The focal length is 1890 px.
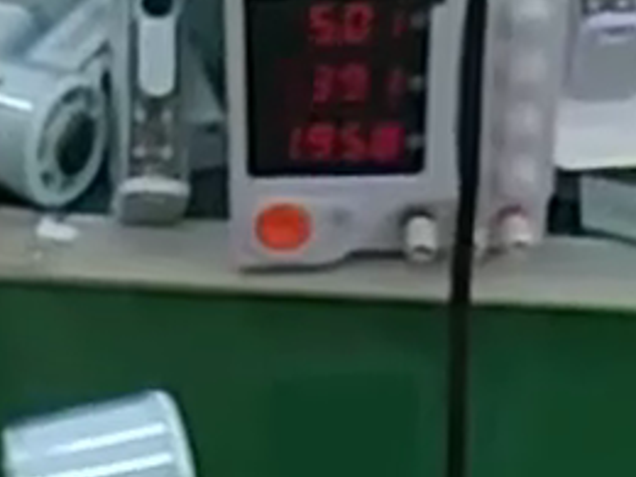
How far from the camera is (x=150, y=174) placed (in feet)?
2.581

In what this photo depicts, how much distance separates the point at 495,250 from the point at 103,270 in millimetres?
161

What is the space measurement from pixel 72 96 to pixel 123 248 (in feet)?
0.230

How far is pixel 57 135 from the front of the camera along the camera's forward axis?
801 mm

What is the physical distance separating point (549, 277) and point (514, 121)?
8.3cm

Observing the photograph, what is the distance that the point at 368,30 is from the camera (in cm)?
71.2

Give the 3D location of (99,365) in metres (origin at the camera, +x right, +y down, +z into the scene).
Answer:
(-0.096, 0.056, 0.827)

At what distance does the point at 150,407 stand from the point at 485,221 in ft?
0.626

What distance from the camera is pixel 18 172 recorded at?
79.6cm

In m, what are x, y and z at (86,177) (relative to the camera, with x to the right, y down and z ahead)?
(-0.101, -0.027, 0.818)

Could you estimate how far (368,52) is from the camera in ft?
2.352

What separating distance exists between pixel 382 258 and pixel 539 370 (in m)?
0.144

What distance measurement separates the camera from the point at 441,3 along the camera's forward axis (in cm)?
71.2

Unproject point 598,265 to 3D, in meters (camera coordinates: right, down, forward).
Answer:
(0.112, 0.011, 0.775)

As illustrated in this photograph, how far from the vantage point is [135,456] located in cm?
61.4

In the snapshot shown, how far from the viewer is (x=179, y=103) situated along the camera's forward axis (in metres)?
0.797

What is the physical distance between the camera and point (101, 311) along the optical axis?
2.674 feet
